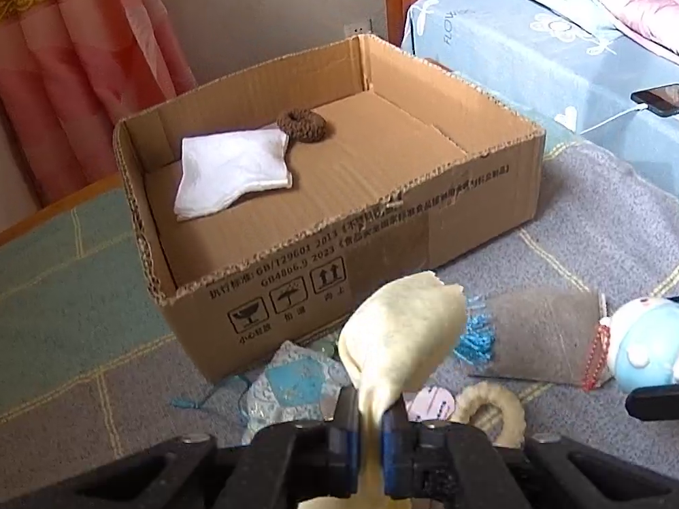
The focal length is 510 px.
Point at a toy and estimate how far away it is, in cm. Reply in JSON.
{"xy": [658, 347], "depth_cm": 18.2}
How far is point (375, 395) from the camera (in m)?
0.140
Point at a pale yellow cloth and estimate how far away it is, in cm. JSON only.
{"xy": [403, 337], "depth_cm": 15.2}
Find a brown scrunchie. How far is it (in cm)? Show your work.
Location: (304, 126)
Endpoints: (277, 127), (328, 125)
Span in pixels = sqrt((328 - 277)^2 + (127 - 125)^2) = 51 px
Physical span: about 4.4 cm
Distance = focal length * physical span / span in pixels = 510 * 4.4 / 51 = 44.0 cm
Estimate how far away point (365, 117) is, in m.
0.447
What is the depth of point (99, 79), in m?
0.682
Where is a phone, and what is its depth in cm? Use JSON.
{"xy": [669, 99], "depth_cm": 70.6}
